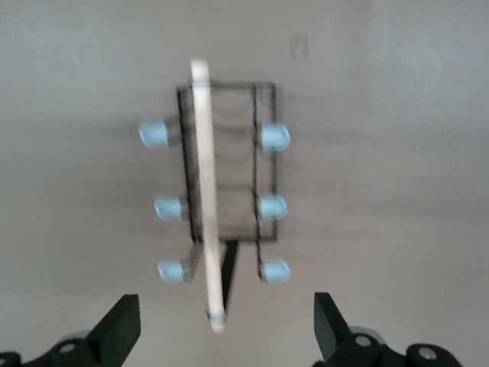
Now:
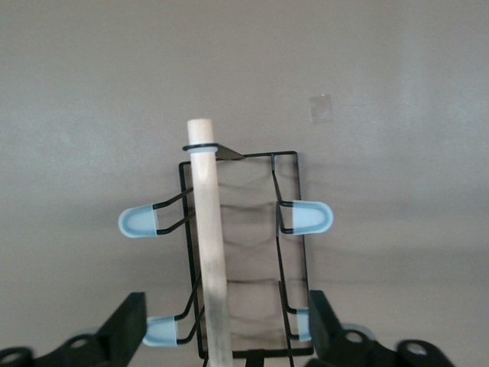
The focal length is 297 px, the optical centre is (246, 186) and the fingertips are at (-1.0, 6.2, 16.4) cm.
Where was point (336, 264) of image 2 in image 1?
[299, 177]
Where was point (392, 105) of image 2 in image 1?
[357, 47]
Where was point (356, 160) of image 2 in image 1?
[323, 93]
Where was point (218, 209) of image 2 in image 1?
[211, 133]
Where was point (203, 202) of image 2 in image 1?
[201, 127]
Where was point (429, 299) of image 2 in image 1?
[366, 207]
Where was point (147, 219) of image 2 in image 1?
[161, 135]
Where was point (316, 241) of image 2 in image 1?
[285, 160]
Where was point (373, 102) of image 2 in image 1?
[342, 43]
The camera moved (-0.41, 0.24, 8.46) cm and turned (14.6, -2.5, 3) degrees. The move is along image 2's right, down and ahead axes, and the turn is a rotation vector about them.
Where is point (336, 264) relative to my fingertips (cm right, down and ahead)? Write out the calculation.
Same point in image 1: (299, 177)
Lens distortion: small
Corrected for the turn = (299, 177) rotated by (-14.6, 2.5, -3) degrees = (315, 251)
Parallax in x = 315 - 336 = -21 px
Pixels from centre = 315 - 246 = 69 px
Depth = (focal length * move right - pixels from centre * move ahead) / parallax = (297 * (-0.41) - 69 * 8.46) / (-21) = (-121.77 - 583.74) / (-21) = -705.51 / (-21) = 33.6 cm
Right of the camera = (x - centre x) * depth / focal length = (336 - 246) * 33.6 / 297 = 10.2 cm
Down from the camera = (y - centre y) * depth / focal length = (264 - 186) * 33.6 / 297 = 8.8 cm
Offset = (right, down, depth) - fingertips = (10.2, 8.8, 33.6) - (-1.0, 6.2, 16.4) = (11.2, 2.6, 17.2) cm
Is that point where the fingertips would close? no
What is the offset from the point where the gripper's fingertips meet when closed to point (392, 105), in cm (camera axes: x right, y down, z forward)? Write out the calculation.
Same point in image 1: (357, 47)
Lens distortion: small
Corrected for the turn = (357, 47) rotated by (-14.6, 2.5, -3) degrees = (357, 124)
Parallax in x = 357 - 392 = -35 px
Pixels from centre = 357 - 246 = 111 px
Depth = (focal length * move right - pixels from centre * move ahead) / parallax = (297 * (-0.41) - 111 * 8.46) / (-35) = (-121.77 - 939.06) / (-35) = -1060.83 / (-35) = 30.3 cm
Right of the camera ~ 15.0 cm
Down from the camera ~ -8.4 cm
Offset = (right, down, depth) - fingertips = (15.0, -8.4, 30.3) - (-1.0, 6.2, 16.4) = (16.0, -14.6, 13.9) cm
Is that point where the fingertips would close? no
